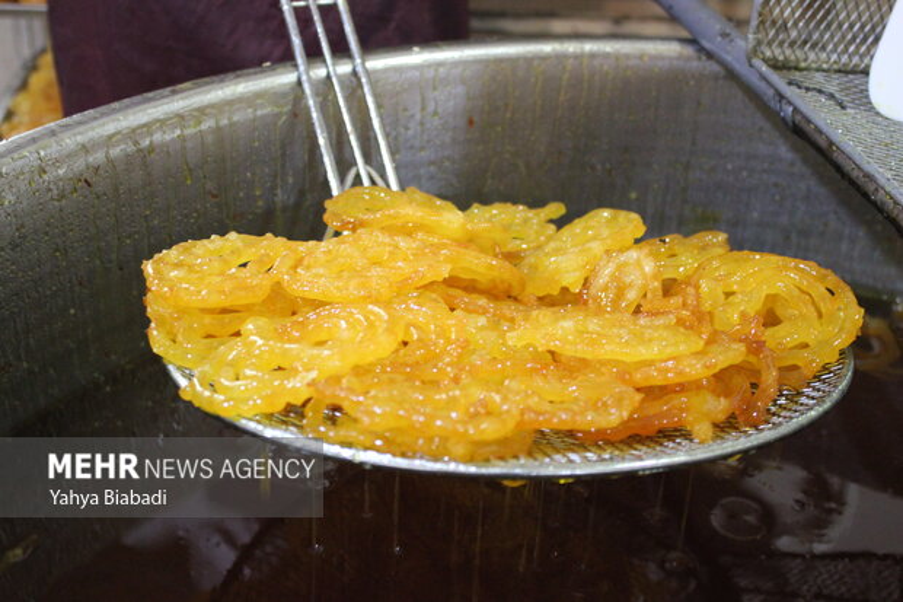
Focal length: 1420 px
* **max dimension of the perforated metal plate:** 11.4 in.
